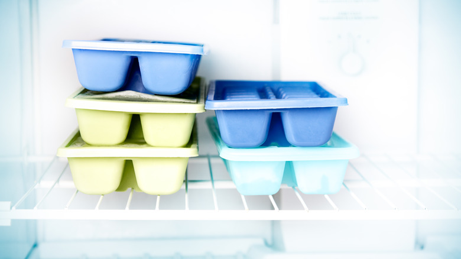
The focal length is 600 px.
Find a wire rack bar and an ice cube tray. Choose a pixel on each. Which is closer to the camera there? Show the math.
Wire rack bar: pixel (223, 213), depth ≈ 46.9 cm
Ice cube tray: pixel (286, 164), depth ≈ 52.0 cm
Depths: 46.9 < 52.0
Closer to the camera: wire rack bar
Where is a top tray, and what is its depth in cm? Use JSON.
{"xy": [136, 64], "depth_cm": 50.4}
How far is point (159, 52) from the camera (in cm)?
47.1
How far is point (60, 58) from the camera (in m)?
0.583
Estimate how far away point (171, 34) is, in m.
0.589
